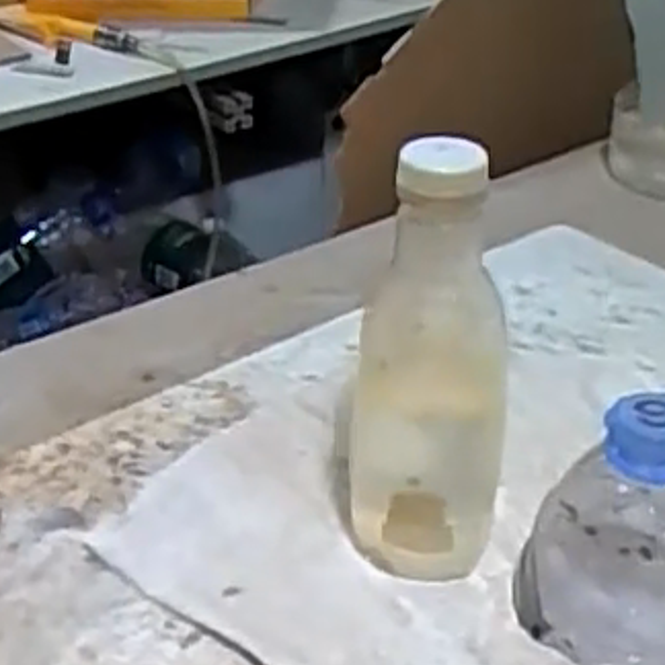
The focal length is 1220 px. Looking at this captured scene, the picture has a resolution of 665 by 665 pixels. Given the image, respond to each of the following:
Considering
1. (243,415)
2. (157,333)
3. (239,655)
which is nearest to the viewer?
(239,655)

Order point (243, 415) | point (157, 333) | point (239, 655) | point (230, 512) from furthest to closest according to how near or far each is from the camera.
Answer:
1. point (157, 333)
2. point (243, 415)
3. point (230, 512)
4. point (239, 655)

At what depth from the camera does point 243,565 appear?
65.1cm

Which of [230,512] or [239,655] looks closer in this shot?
[239,655]

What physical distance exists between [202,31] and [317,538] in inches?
40.51

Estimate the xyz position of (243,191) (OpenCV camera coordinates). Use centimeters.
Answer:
(-14.4, -22.7, 195.1)

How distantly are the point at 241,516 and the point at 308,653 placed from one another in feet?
0.36

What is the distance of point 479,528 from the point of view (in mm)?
656

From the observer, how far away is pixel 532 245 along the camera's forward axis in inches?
37.23

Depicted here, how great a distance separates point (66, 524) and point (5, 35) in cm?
114.9

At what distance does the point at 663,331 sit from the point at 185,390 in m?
0.33

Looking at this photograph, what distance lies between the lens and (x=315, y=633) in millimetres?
609

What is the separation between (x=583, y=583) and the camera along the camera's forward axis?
0.64 m

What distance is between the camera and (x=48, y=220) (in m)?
1.76

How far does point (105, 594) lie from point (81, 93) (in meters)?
0.89

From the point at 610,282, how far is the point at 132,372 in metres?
0.35

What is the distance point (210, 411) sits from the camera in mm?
779

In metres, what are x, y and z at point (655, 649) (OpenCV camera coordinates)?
(0.150, 0.148, 0.603)

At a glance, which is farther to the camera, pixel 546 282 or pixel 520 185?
pixel 520 185

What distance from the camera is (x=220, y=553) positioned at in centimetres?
65.7

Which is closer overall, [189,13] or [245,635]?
[245,635]

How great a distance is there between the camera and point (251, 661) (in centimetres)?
59.5

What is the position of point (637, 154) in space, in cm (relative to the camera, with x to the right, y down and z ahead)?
(26.2, -15.4, 106.9)
